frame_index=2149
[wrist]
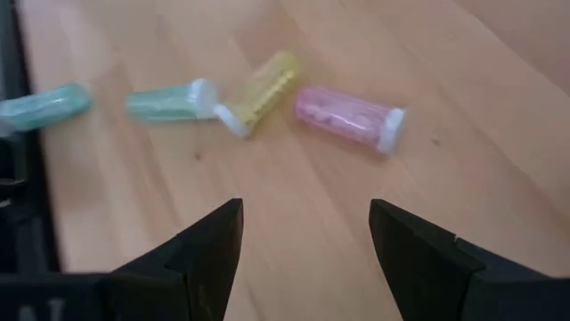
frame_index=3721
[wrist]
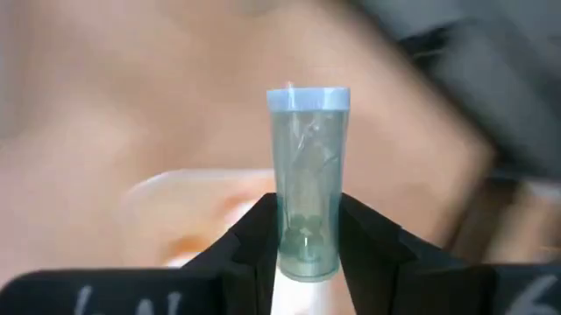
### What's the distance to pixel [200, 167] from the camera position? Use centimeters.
27.8

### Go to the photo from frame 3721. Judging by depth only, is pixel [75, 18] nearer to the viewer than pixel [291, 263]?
No.

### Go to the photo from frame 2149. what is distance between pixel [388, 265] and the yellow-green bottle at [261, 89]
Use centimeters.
14.0

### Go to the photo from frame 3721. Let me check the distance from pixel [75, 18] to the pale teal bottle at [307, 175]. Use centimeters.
27.3

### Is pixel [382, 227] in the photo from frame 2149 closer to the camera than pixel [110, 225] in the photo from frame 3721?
Yes.

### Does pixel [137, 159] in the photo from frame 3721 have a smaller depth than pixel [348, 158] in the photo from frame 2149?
No.

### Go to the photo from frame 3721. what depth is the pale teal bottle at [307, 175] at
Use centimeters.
8.7

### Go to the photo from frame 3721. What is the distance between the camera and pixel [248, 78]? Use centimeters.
29.4

